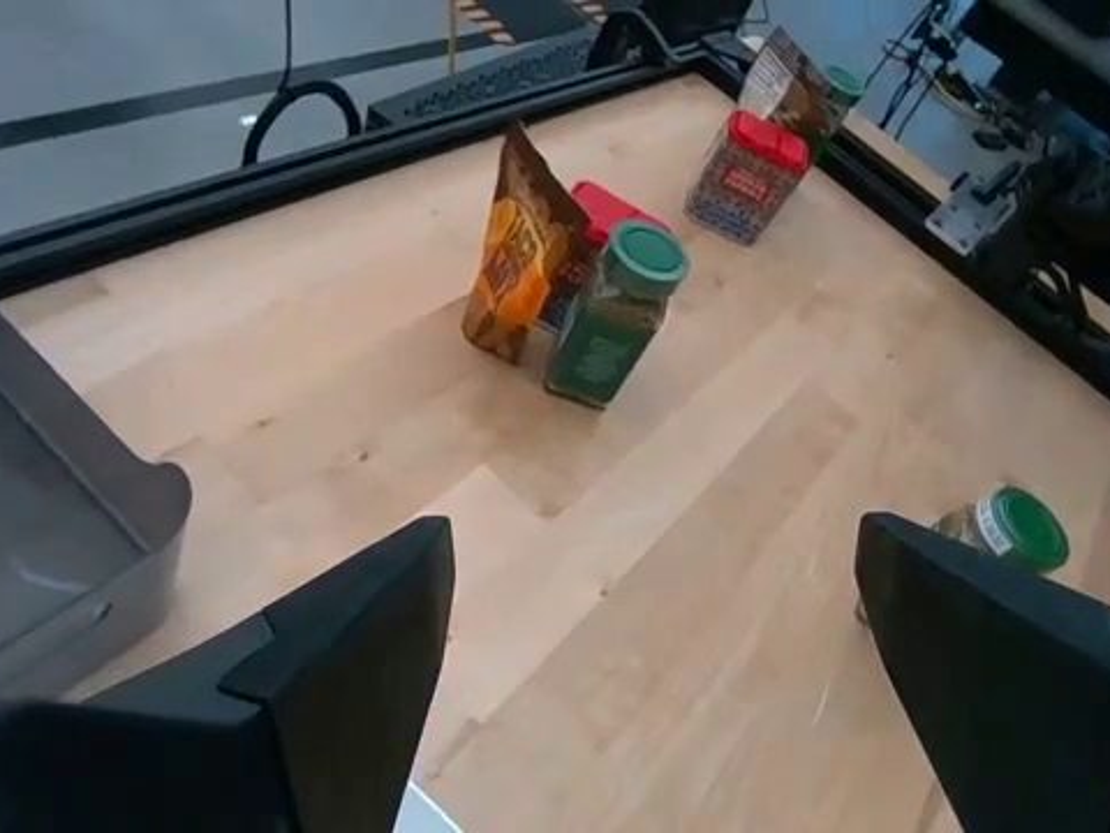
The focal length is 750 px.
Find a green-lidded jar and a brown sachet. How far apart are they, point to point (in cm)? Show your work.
Green-lidded jar: at (613, 320), depth: about 39.1 cm
Brown sachet: at (537, 218), depth: about 37.8 cm
Difference across the image: about 6.3 cm
Depth difference = 39.1 - 37.8 = 1.3 cm
Distance = sqrt(difference across the image^2 + depth difference^2) = sqrt(6.3^2 + 1.3^2) = 6.4 cm
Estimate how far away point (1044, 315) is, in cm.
69.9
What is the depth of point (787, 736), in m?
0.367
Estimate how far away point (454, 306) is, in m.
0.455
